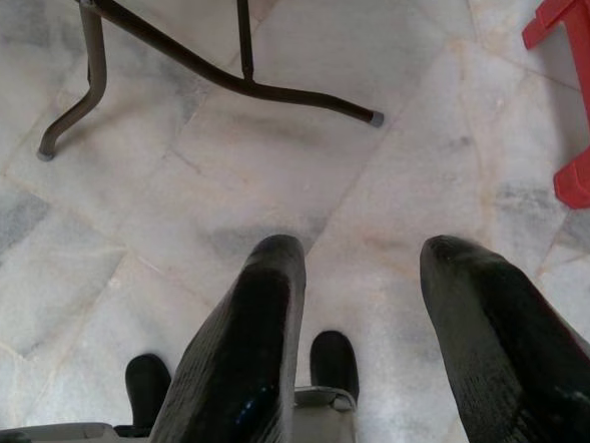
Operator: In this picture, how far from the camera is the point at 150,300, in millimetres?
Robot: about 692 mm
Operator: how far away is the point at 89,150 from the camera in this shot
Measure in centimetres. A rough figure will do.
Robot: about 77 cm
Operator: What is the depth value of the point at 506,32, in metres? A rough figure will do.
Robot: about 0.72 m
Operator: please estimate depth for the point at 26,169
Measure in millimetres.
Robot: about 786 mm
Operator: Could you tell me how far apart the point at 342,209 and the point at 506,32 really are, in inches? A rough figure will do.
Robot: about 18 in
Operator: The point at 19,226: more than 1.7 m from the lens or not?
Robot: no
